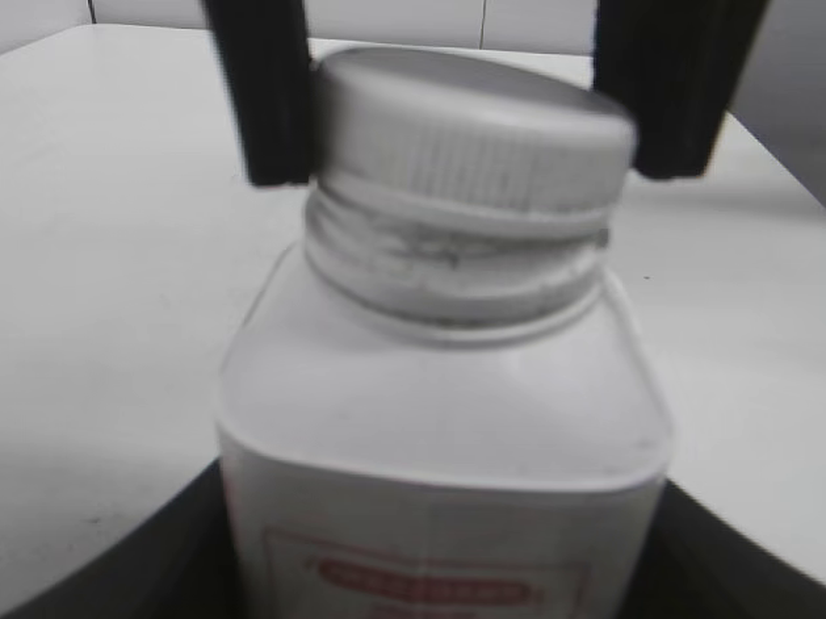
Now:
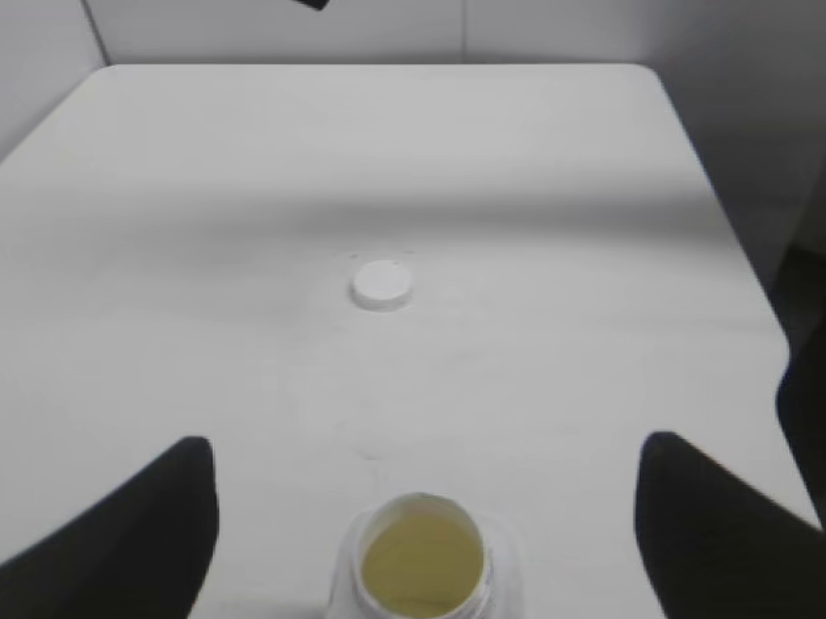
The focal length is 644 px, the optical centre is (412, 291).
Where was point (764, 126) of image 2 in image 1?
[784, 143]
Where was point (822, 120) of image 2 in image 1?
out of view
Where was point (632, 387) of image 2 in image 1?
[705, 304]
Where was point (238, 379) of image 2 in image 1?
[179, 267]
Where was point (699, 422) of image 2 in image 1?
[801, 342]
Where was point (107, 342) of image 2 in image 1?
[9, 223]
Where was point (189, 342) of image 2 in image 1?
[120, 230]
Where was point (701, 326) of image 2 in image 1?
[779, 255]
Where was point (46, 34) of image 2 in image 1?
out of view
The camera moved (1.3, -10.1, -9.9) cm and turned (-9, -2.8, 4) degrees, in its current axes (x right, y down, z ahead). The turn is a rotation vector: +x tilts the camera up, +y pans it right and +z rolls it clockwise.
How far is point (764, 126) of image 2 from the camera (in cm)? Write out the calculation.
In image 1: (784, 143)
Lens distortion: small
With the camera's turn undone = (784, 143) rotated by (9, 2.8, -4) degrees = (833, -5)
Shift in y = -5 - 126 = -131 px
Pixels from centre = -5 - 291 = -296 px
Depth = (focal length · move down - pixels from centre · move ahead) / shift = (644 · (-10.1) - (-296) · (-9.9)) / (-131) = (-6504.4 - 2930.4) / (-131) = -9434.8 / (-131) = 72.0 cm
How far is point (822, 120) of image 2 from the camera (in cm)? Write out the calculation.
In image 1: out of view, so can't triangulate
Estimated depth ≈ 70.9 cm
